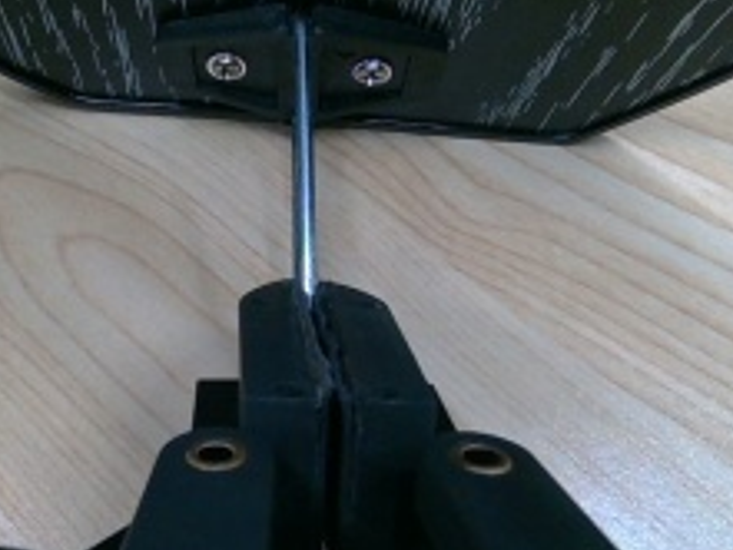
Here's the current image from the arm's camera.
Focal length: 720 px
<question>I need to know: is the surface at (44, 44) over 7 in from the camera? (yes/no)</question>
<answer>No.</answer>
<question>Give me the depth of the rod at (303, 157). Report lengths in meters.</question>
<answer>Approximately 0.103 m.</answer>
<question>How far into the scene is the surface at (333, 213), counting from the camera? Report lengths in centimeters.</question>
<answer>Roughly 13.4 cm.</answer>
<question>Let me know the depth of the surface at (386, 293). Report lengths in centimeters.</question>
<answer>12.6 cm, roughly.</answer>
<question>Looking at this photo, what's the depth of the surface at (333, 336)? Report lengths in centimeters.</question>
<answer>Its depth is about 8.7 cm.</answer>
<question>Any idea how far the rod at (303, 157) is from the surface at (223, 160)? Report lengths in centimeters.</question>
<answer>Around 3.9 cm.</answer>
